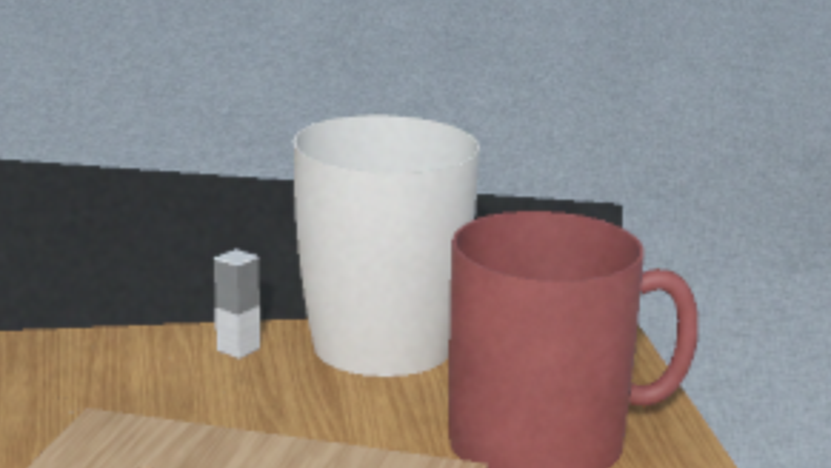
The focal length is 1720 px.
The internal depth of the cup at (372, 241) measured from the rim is 10.9 cm.
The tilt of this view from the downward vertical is 69°.
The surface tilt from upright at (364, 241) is 3°.
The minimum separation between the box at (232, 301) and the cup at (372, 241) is 2.0 cm.
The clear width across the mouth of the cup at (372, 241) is 9.0 cm.
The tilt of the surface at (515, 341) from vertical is 1°.
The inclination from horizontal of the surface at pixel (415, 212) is 88°.
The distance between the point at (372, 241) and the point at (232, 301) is 8.7 cm.
